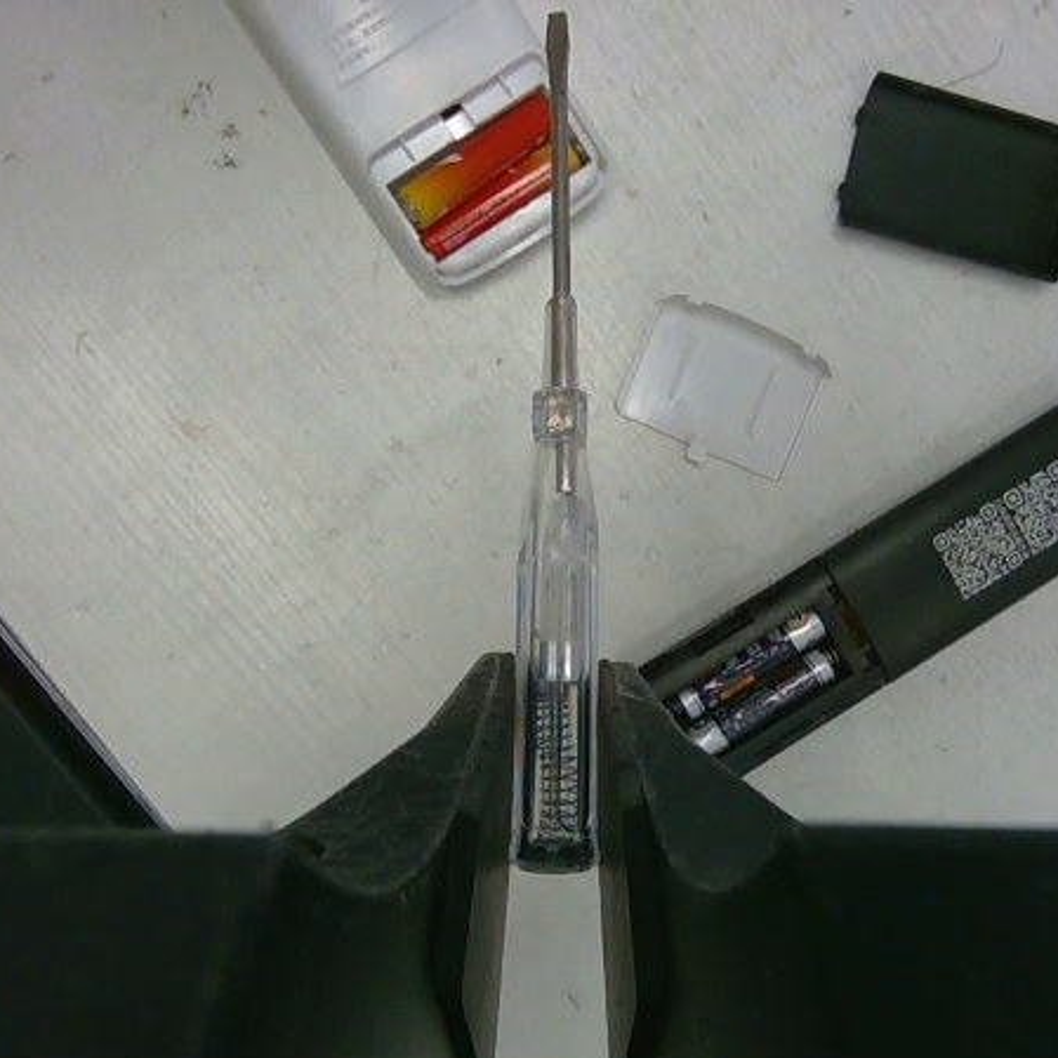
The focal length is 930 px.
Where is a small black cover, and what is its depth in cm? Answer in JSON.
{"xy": [967, 177], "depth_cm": 24.2}
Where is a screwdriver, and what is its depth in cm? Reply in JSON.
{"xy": [559, 554], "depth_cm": 14.1}
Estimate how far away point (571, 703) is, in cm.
13.5
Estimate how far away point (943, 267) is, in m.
0.247
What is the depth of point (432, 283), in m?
0.236
